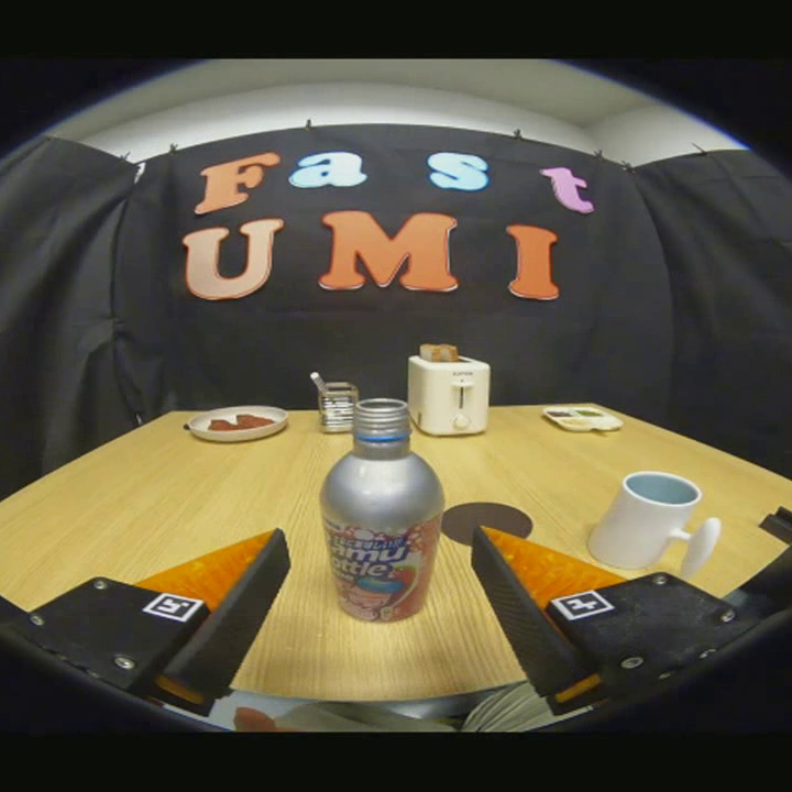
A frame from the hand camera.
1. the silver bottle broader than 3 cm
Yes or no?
yes
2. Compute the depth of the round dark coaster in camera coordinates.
I'd estimate 36.5 cm.
